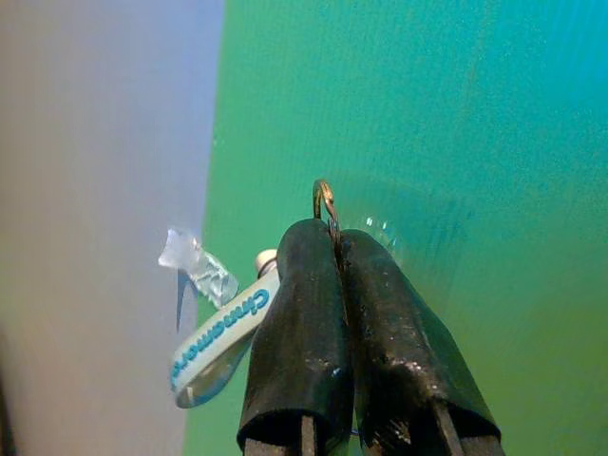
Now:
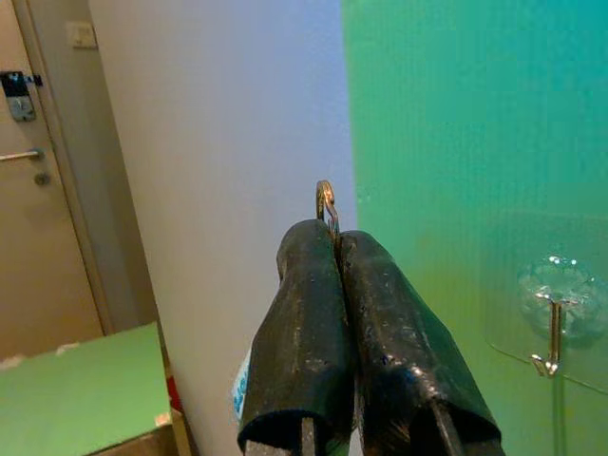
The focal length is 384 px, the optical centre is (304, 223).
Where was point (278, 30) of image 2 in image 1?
out of view
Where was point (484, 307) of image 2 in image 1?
hidden
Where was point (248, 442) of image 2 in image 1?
on the gripper
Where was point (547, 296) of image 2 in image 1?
hidden
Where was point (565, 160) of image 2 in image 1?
[404, 136]
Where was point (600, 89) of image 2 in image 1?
[441, 76]
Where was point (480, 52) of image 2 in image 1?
[357, 16]
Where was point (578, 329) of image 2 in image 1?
hidden
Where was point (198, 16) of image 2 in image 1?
out of view
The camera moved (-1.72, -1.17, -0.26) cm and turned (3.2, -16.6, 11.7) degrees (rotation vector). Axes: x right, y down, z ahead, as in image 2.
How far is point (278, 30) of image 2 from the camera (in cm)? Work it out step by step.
Match in image 1: out of view, so can't triangulate
Depth by eye ≈ 22.6 cm
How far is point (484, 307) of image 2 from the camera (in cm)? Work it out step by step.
Match in image 1: hidden, so can't triangulate
Depth by eye ≈ 14.2 cm
